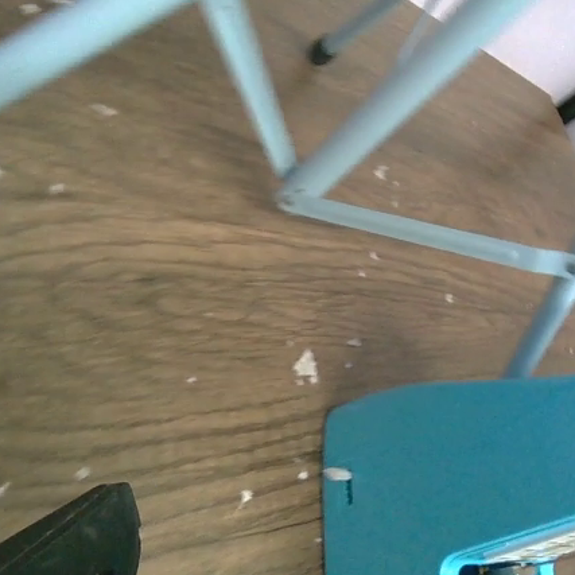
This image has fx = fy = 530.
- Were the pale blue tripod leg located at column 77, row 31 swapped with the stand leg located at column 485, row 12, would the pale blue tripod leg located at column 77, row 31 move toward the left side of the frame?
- no
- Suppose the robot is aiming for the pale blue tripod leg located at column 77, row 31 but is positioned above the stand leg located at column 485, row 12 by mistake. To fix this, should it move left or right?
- left
